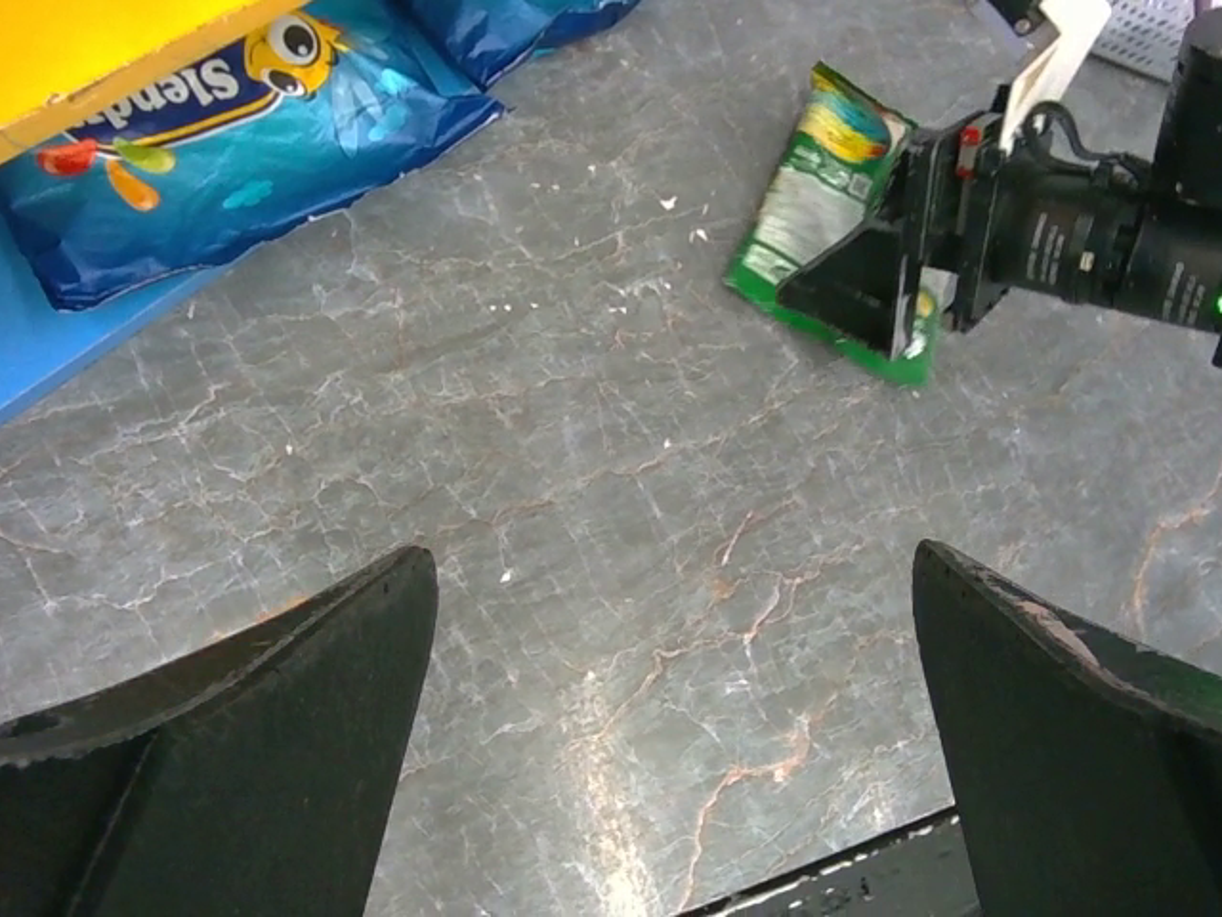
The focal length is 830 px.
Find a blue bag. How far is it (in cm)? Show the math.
Location: (249, 144)
Opposite edges: (27, 258), (432, 50)
Size in pixels = sqrt((432 - 27)^2 + (258 - 50)^2) = 455 px
Actual size: about 19.2 cm
Depth = focal length * actual size / size in pixels = 830 * 19.2 / 455 = 35.0 cm
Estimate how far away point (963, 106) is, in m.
0.59
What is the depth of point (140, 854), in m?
0.07
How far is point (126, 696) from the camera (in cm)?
8.3
